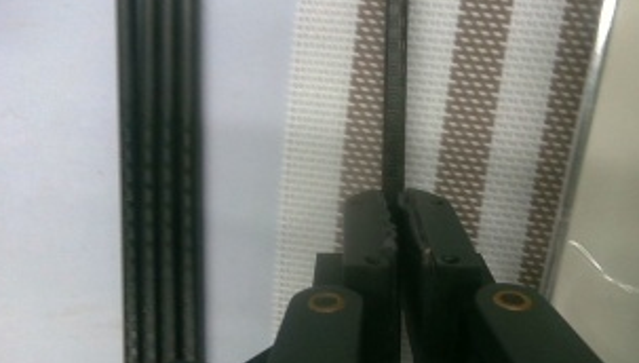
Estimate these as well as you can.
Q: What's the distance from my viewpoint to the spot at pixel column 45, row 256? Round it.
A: 0.13 m
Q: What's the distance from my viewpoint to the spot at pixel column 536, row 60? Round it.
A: 0.10 m
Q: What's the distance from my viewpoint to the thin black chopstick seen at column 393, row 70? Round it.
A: 0.11 m
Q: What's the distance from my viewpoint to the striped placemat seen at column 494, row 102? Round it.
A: 0.10 m
